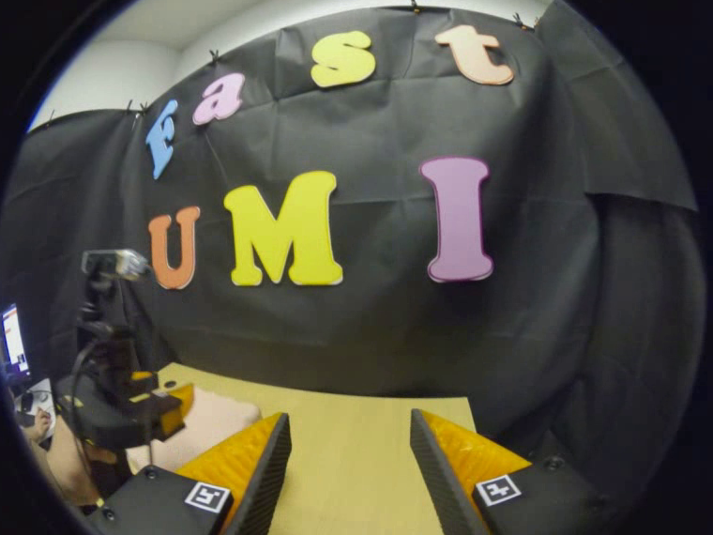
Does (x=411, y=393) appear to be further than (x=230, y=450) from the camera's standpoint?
Yes

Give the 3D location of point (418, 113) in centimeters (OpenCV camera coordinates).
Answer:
(15.6, -44.3, 67.3)

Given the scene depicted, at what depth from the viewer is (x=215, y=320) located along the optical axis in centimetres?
88.9

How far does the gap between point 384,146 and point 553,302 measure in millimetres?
601

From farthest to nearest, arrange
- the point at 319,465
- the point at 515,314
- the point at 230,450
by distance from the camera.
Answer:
1. the point at 515,314
2. the point at 319,465
3. the point at 230,450

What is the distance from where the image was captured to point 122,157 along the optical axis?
99.6 centimetres

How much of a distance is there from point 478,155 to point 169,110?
108.8 cm

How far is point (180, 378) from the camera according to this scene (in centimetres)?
91.4

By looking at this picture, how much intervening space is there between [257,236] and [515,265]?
0.664 m

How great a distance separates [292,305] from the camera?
81.0cm

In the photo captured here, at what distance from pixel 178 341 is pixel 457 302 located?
0.948 meters

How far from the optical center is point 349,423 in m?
0.691

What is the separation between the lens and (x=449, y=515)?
68 millimetres

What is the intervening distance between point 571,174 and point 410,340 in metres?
0.670

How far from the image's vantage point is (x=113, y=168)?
97.3 cm

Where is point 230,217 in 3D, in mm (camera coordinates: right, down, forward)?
(-359, -177, 836)

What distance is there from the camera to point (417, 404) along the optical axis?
75.3 cm

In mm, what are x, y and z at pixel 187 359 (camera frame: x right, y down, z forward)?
(-626, 359, 965)

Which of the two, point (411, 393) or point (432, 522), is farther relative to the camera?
point (411, 393)

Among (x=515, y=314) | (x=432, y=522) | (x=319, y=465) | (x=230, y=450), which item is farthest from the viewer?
(x=515, y=314)

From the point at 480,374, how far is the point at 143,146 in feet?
4.882

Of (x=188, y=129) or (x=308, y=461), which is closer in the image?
(x=308, y=461)

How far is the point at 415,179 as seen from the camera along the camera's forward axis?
0.693m
